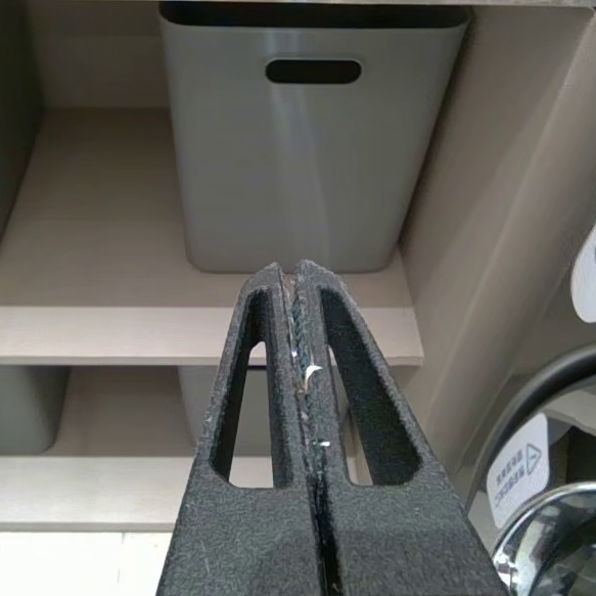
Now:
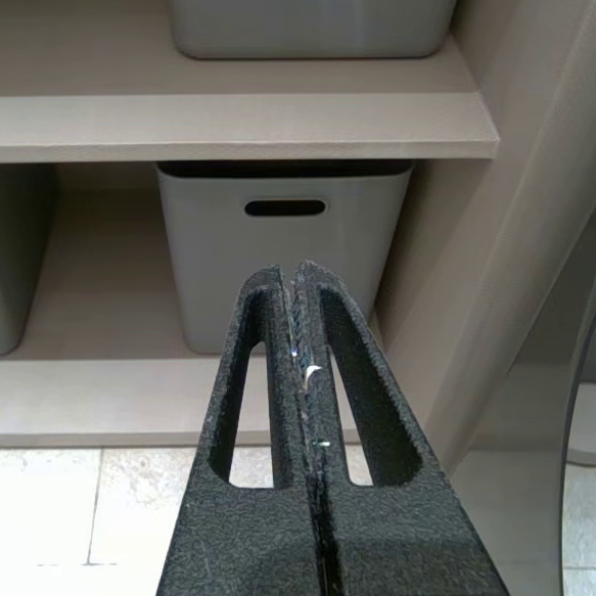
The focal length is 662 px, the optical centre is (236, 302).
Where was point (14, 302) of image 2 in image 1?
[52, 410]
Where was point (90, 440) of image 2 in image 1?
[113, 526]
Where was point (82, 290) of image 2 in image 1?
[105, 392]
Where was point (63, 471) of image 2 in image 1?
[91, 552]
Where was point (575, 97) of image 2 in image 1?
[466, 354]
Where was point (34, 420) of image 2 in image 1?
[68, 509]
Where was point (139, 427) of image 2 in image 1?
[153, 516]
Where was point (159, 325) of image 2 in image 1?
[169, 425]
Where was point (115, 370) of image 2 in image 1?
[133, 465]
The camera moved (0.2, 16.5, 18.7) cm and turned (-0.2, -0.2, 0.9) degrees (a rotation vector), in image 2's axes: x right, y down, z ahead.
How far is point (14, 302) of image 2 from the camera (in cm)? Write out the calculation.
Match in image 1: (52, 410)
Lens distortion: small
With the camera's turn undone = (52, 410) rotated by (0.2, 0.2, -0.9) degrees = (56, 410)
Disparity in y = 410 − 302 = 108 px
Pixels from centre = 410 − 302 = 108 px
Depth = (focal length × move down − pixels from centre × move ahead) ÷ disparity = (662 × 16.5 − 108 × 18.7) ÷ 108 = (10923 − 2019.6) ÷ 108 = 8903.4 ÷ 108 = 82.4 cm
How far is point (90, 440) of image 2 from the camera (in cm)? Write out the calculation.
Match in image 1: (113, 526)
Lens distortion: small
With the camera's turn undone = (113, 526) rotated by (0.2, 0.2, -0.9) degrees = (119, 525)
Disparity in y = 525 − 440 = 85 px
Pixels from centre = 525 − 302 = 223 px
Depth = (focal length × move down − pixels from centre × move ahead) ÷ disparity = (662 × 16.5 − 223 × 18.7) ÷ 85 = (10923 − 4170.1) ÷ 85 = 6752.9 ÷ 85 = 79.4 cm
